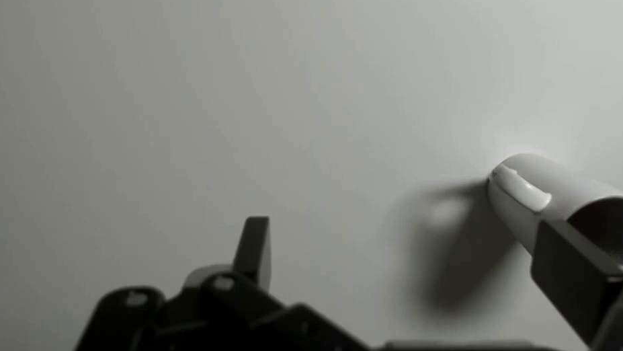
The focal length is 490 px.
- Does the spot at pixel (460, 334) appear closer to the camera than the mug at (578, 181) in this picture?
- No.
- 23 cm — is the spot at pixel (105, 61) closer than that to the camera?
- No.
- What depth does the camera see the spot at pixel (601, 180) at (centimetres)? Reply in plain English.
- In this image, the depth of the spot at pixel (601, 180) is roughly 47.6 cm.
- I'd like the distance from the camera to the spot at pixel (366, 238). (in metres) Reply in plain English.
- The spot at pixel (366, 238) is at a depth of 0.479 m.
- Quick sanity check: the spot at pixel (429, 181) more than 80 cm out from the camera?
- No.
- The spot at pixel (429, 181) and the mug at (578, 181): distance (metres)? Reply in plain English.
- Between the spot at pixel (429, 181) and the mug at (578, 181), the distance is 0.126 m.
